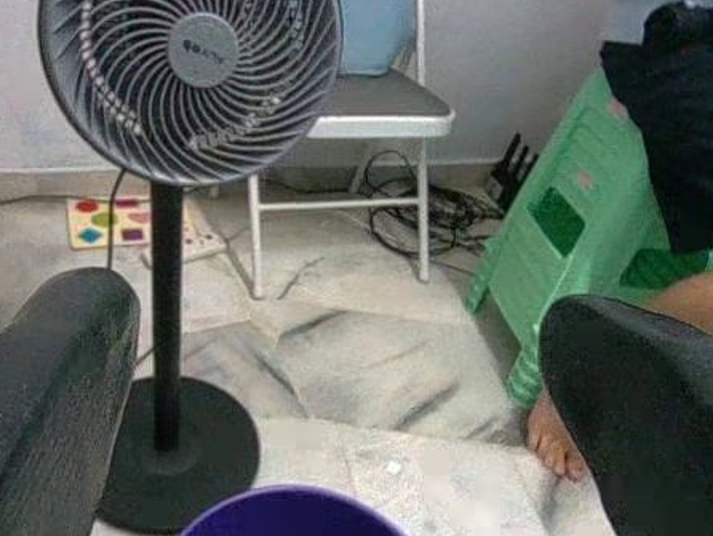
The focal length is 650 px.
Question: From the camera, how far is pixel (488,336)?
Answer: Depth: 53.7 inches.

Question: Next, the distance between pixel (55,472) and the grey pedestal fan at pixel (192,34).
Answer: I'd say 20.6 inches.

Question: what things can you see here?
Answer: a pedestal fan, a folding chair, green plastic stools, black cables, a shape puzzle, some dark cloth, a bare foot and part of a purple container.

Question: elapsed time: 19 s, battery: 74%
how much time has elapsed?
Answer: 19 seconds have elapsed.

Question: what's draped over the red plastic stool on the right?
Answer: the stool is green, with black cloth on it

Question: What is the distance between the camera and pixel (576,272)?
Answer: 44.2 inches, roughly.

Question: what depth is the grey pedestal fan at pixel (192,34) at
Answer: 20.9 inches, roughly.

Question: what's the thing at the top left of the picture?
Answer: a fan on a stand

